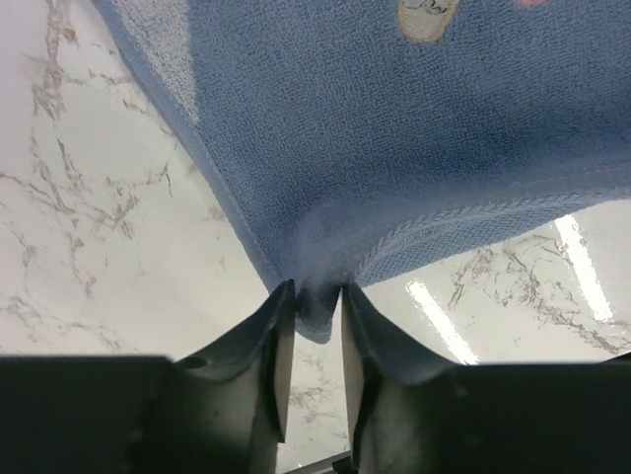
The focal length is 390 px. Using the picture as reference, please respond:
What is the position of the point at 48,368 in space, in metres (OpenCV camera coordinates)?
(-0.024, 0.011, 0.033)

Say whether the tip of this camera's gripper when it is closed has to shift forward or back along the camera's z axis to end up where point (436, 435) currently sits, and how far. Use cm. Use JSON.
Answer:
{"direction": "back", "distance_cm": 10.1}

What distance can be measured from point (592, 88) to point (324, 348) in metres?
0.181

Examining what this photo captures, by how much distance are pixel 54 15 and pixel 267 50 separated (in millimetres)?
82

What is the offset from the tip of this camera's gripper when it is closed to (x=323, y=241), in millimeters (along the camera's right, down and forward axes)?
(3, -17, 20)

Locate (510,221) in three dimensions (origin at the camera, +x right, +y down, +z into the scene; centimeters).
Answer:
(8.7, -0.8, 17.8)

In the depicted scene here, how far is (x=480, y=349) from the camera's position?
23.0 cm

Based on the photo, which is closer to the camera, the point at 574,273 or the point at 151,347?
the point at 574,273

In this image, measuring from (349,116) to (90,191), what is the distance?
127 millimetres

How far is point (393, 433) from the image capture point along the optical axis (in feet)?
0.202

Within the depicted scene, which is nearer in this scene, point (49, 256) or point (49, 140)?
point (49, 140)

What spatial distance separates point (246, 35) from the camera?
0.450 feet

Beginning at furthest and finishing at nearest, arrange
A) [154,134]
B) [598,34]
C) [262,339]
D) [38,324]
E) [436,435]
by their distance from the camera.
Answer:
1. [38,324]
2. [154,134]
3. [598,34]
4. [262,339]
5. [436,435]

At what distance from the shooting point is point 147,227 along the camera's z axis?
0.628 ft

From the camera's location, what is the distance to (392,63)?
14.1 cm

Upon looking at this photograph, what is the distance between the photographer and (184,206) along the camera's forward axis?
0.185m

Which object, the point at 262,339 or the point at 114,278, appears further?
the point at 114,278

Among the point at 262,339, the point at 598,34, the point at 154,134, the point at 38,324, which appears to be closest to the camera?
the point at 262,339

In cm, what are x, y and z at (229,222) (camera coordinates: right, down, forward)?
(-4.5, -0.8, 18.9)

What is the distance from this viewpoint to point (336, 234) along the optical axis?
0.544ft

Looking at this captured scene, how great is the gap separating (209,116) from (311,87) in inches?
1.66

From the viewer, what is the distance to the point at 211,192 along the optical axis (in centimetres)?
18.0

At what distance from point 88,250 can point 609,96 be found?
24.5 centimetres

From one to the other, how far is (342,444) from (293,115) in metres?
0.245

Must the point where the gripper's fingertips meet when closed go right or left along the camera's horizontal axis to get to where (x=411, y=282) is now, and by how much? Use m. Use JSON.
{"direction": "right", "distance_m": 0.050}

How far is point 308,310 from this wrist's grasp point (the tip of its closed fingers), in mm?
11

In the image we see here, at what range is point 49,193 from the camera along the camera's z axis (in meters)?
0.183
